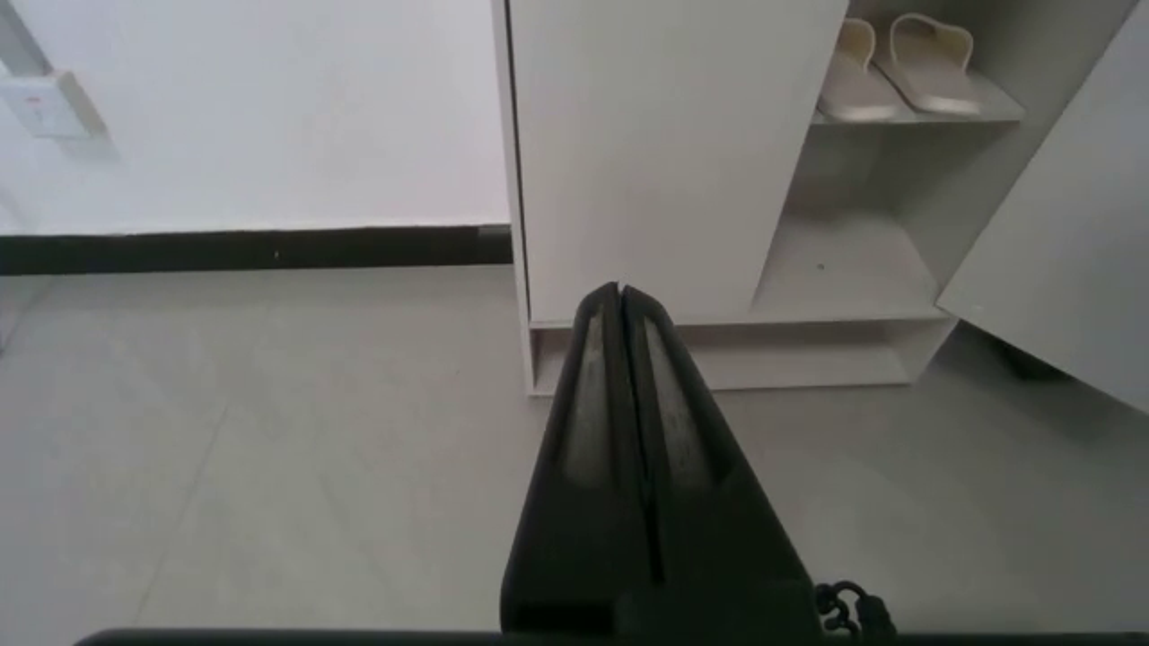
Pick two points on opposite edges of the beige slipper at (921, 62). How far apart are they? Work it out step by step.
True size ~ 10.4 cm
Edge pixels: (875, 57), (966, 67)
Size in pixels = sqrt((966 - 875)**2 + (67 - 57)**2) = 92 px
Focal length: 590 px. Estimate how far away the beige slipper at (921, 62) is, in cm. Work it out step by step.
Depth = focal length * true size / size in pixels = 590 * 10.4 / 92 = 66.7 cm
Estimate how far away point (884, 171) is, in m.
0.924
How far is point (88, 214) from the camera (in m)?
0.958
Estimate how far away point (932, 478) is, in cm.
80.2
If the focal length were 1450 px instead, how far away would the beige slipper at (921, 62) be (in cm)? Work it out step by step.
Depth = focal length * true size / size in pixels = 1450 * 10.4 / 92 = 163.9 cm
